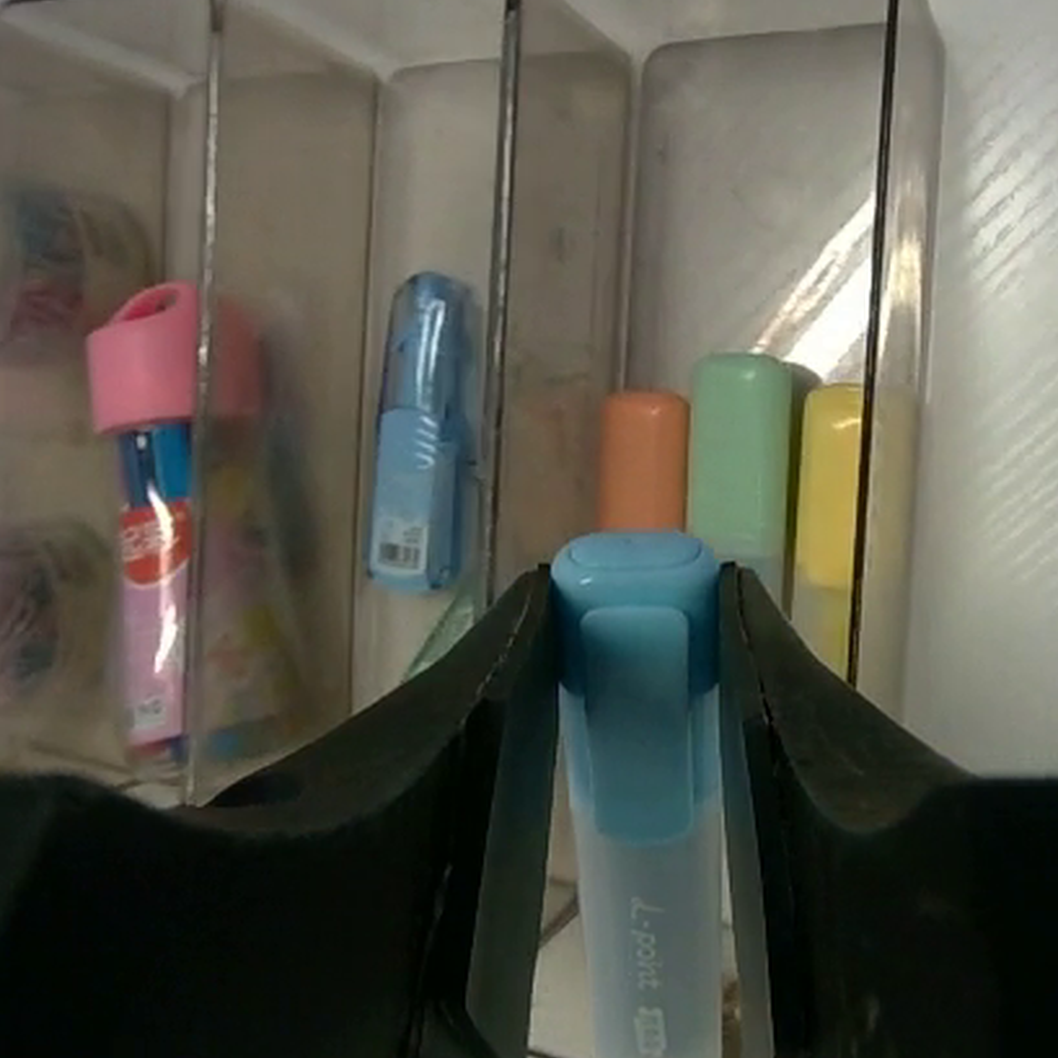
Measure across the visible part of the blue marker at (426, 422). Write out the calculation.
True span ~ 8.4 cm
Opposite edges: (415, 592), (437, 274)
Span in the image = sqrt((437 - 415)**2 + (592 - 274)**2) = 319 px
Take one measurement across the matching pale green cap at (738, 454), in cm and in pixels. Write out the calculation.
True span ~ 2.3 cm
Opposite edges: (689, 453), (790, 457)
Span in the image = sqrt((790 - 689)**2 + (457 - 453)**2) = 101 px
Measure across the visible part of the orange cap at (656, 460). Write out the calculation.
True span ~ 2.2 cm
Opposite edges: (600, 459), (688, 462)
Span in the image = sqrt((688 - 600)**2 + (462 - 459)**2) = 88 px
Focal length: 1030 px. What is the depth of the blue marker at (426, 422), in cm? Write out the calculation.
Depth = focal length * true span / span in the image = 1030 * 8.4 / 319 = 27.1 cm
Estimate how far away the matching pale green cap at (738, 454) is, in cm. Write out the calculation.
Depth = focal length * true span / span in the image = 1030 * 2.3 / 101 = 23.5 cm
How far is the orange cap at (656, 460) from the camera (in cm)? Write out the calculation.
Depth = focal length * true span / span in the image = 1030 * 2.2 / 88 = 25.8 cm
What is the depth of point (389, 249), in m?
0.288
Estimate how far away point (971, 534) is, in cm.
23.6
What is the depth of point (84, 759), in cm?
31.3
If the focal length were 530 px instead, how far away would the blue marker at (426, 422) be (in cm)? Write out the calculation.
Depth = focal length * true span / span in the image = 530 * 8.4 / 319 = 14.0 cm
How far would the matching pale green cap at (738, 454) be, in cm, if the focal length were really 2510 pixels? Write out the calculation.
Depth = focal length * true span / span in the image = 2510 * 2.3 / 101 = 57.2 cm
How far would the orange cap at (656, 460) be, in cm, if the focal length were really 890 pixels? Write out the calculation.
Depth = focal length * true span / span in the image = 890 * 2.2 / 88 = 22.3 cm
